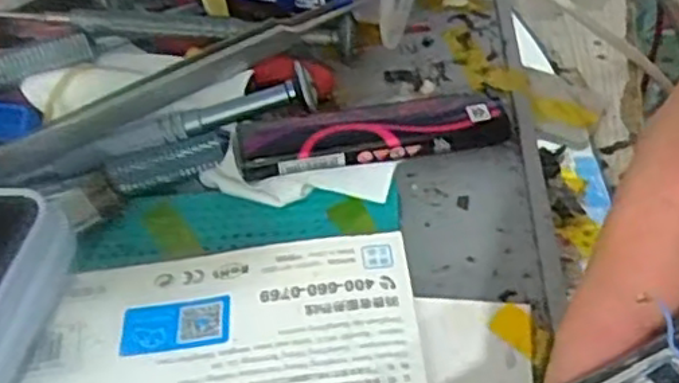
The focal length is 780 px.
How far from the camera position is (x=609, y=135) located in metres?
0.246

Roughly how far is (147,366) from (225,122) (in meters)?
0.087

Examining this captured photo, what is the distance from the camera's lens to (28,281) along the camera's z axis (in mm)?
178

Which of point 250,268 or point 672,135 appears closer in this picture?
point 672,135

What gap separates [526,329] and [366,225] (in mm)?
56

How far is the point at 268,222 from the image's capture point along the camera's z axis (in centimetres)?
22.0

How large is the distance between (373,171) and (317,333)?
5.7 cm

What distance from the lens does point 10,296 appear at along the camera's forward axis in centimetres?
17.4

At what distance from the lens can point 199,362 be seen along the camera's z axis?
0.182m

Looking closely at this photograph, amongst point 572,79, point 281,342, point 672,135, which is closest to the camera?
point 672,135

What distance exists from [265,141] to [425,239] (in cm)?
5.4

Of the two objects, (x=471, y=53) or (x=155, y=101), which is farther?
(x=471, y=53)

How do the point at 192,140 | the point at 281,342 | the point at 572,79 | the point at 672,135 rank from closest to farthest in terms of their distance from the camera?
the point at 672,135 → the point at 281,342 → the point at 192,140 → the point at 572,79

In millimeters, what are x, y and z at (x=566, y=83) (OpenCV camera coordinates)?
(79, -37, 265)

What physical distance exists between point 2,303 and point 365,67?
0.148 m

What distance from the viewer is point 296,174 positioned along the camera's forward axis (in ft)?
0.731

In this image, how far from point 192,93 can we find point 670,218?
155 millimetres

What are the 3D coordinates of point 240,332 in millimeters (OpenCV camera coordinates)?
(-23, 33, 186)

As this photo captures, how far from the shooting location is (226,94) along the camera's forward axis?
9.98 inches

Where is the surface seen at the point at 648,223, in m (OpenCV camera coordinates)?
(0.059, 0.006, 0.145)

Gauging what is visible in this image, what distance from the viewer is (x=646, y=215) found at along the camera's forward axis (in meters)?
0.145

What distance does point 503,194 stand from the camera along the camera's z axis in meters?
0.225

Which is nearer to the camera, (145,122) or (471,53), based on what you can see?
(145,122)
